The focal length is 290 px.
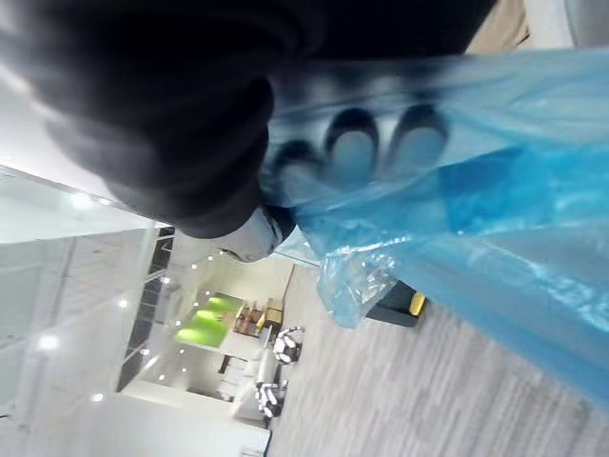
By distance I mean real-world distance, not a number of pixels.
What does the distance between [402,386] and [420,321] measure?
12.64 inches

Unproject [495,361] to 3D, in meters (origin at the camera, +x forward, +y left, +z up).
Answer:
(0.933, -0.649, -0.395)

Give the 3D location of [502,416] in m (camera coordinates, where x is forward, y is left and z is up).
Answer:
(0.842, -0.612, -0.522)

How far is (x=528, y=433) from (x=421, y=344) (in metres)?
0.61

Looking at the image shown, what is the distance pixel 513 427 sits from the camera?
2.625 ft

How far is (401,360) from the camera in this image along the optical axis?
147.7 centimetres

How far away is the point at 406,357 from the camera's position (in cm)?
143.3

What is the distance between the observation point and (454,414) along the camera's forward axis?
3.353 feet

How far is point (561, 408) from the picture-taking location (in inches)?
27.21

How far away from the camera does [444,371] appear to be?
1.14 meters

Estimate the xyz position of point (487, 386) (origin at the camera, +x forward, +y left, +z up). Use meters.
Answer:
(0.927, -0.621, -0.473)

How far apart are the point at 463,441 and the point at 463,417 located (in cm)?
7.1

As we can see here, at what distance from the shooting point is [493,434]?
852 millimetres

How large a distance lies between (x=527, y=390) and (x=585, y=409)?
16.0 centimetres

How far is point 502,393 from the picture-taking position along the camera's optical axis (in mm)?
866

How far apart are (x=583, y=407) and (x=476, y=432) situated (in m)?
0.36

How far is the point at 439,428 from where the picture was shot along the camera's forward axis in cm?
106.9
